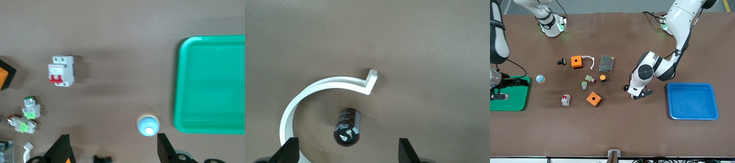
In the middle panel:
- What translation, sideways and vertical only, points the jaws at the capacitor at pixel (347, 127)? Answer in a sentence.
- 3 mm to the left and 13 mm up should do it.
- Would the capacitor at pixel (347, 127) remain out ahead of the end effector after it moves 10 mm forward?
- yes
